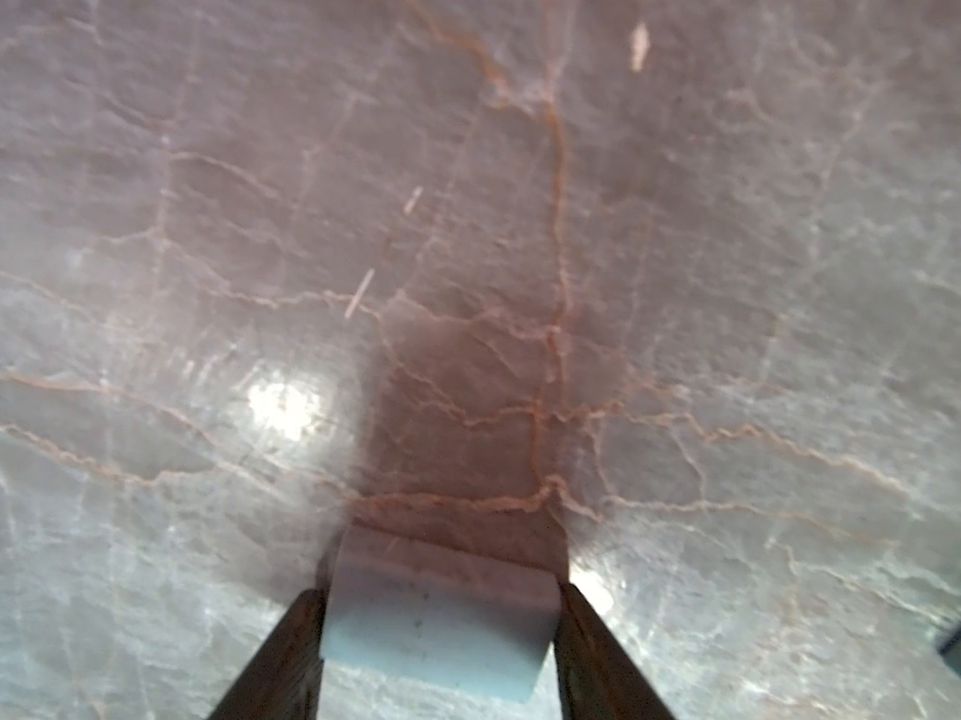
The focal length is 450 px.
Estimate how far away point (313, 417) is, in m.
0.087
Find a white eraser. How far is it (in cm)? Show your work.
Position in the image: (436, 615)
Edge pixels: (329, 590), (549, 642)
Span in pixels = sqrt((549 - 329)^2 + (642 - 590)^2) = 226 px
True span: about 4.4 cm
Distance from the camera = focal length * true span / span in pixels = 450 * 4.4 / 226 = 8.8 cm
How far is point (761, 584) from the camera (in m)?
0.093
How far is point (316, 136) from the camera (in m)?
0.074
